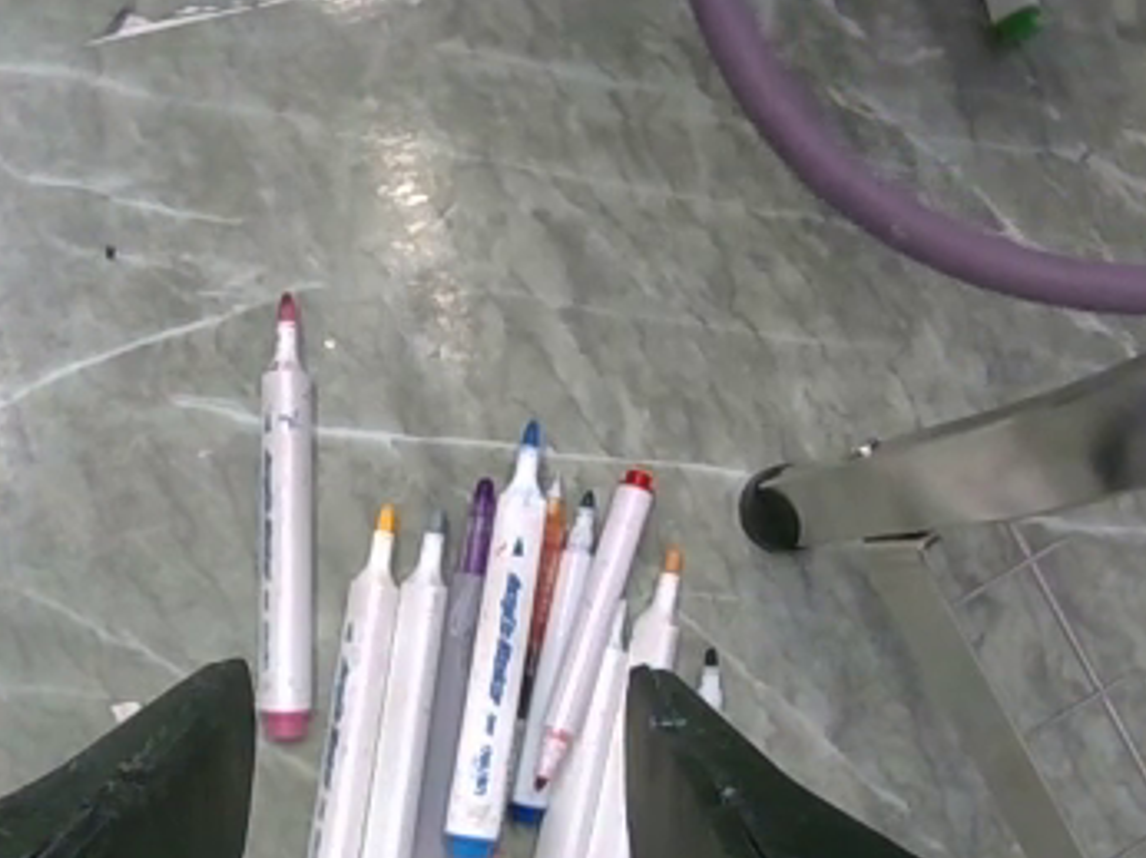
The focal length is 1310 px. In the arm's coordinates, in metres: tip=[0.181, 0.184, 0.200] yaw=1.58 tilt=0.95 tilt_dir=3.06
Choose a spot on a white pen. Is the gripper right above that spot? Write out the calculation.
White pen: pixel (369, 611)
Where the gripper would land: (371, 659)
Error right in the picture ≈ 0.000 m
Error up in the picture ≈ 0.012 m
Picture right, in the arm's axes = (cos(yaw), sin(yaw)) = (cos(1.58), sin(1.58)) = (-0.009, 1.000)
Picture up, in the arm's axes = (-sin(yaw), cos(yaw)) = (-1.000, -0.009)
Move = error right * picture right + error up * picture up = 0.000 * (-0.009, 1.000) + 0.012 * (-1.000, -0.009) = (-0.012, 0.000) m
Goal = tip + move = (0.181, 0.184) + (-0.012, 0.000) = (0.169, 0.184) m
Distance to move = sqrt((-0.012)^2 + 0.000^2) = 0.012 m
Lined up (within 0.02 m)? 0.012 < 0.02, so yes
